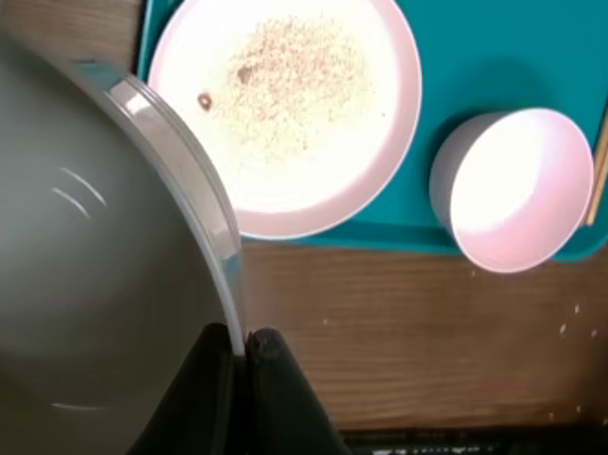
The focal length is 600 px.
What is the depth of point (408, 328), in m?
0.475
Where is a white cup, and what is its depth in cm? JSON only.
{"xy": [510, 187], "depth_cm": 46.2}
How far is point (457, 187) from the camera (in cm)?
45.0
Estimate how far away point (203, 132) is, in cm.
38.7
